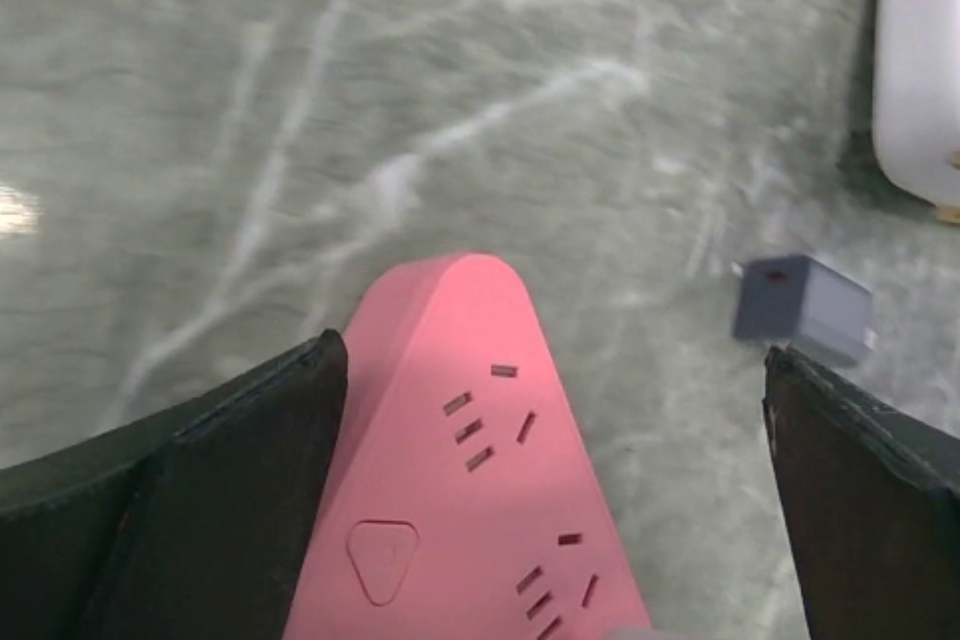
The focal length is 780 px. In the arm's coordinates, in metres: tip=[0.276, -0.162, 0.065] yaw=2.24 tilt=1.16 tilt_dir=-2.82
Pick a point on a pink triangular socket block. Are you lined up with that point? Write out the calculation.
Pink triangular socket block: pixel (464, 575)
Going straight down, the gripper lands at: (500, 361)
Offset right in the picture ≈ -0.009 m
Offset up in the picture ≈ -0.041 m
Picture right, in the arm's axes = (cos(yaw), sin(yaw)) = (cos(2.24), sin(2.24)) = (-0.620, 0.784)
Picture up, in the arm's axes = (-sin(yaw), cos(yaw)) = (-0.784, -0.620)
Move = offset right × picture right + offset up × picture up = -0.009 × (-0.620, 0.784) + (-0.041) × (-0.784, -0.620) = (0.038, 0.018) m
New position = tip + move = (0.276, -0.162) + (0.038, 0.018) = (0.314, -0.144) m
Length of the move = √(0.038² + 0.018²) = 0.042 m
Lined up (within 0.02 m)? 0.042 ≥ 0.02, so no
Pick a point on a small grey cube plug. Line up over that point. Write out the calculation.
Small grey cube plug: pixel (800, 303)
Going straight down, the gripper lands at: (500, 361)
Offset right in the picture ≈ 0.109 m
Offset up in the picture ≈ 0.021 m
Picture right, in the arm's axes = (cos(yaw), sin(yaw)) = (cos(2.24), sin(2.24)) = (-0.620, 0.784)
Picture up, in the arm's axes = (-sin(yaw), cos(yaw)) = (-0.784, -0.620)
Move = offset right × picture right + offset up × picture up = 0.109 × (-0.620, 0.784) + 0.021 × (-0.784, -0.620) = (-0.084, 0.072) m
New position = tip + move = (0.276, -0.162) + (-0.084, 0.072) = (0.192, -0.090) m
Length of the move = √((-0.084)² + 0.072²) = 0.111 m
Lined up to begin with (within 0.02 m)? 0.111 ≥ 0.02, so no
